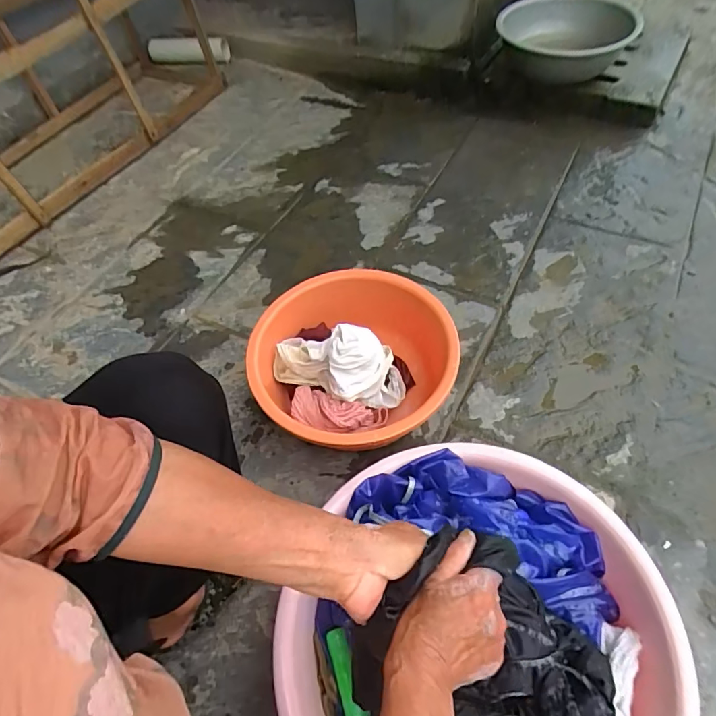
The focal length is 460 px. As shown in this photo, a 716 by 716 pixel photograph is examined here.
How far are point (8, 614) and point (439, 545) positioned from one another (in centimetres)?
27.4

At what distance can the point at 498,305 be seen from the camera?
968 mm

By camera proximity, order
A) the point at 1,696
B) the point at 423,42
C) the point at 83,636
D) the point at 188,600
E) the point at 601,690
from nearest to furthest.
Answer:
the point at 1,696, the point at 83,636, the point at 601,690, the point at 188,600, the point at 423,42

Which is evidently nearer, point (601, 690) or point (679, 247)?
point (601, 690)

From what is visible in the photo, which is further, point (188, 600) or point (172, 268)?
point (172, 268)

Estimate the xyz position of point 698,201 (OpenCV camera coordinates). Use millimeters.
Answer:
(825, -377, 1094)

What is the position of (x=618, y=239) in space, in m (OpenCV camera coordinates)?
(0.604, -0.275, 1.051)

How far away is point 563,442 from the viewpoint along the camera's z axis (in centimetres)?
77.2

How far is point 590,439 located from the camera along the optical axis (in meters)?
0.774

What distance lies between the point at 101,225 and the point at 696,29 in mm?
1981

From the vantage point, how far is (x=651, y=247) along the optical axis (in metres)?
1.021

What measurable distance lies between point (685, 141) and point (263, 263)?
1.173 m

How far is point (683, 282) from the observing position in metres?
0.949

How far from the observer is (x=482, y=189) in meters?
1.191

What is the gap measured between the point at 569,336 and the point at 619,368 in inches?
4.30

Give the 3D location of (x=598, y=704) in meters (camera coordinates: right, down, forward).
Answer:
(0.240, 0.345, 0.442)

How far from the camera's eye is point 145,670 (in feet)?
1.279

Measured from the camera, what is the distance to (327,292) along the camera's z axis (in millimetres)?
868

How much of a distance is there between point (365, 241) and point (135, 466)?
0.903 metres

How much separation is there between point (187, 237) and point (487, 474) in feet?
3.304

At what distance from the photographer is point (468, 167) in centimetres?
125.4

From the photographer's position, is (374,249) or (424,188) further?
(424,188)

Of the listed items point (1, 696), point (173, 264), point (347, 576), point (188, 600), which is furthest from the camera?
point (173, 264)
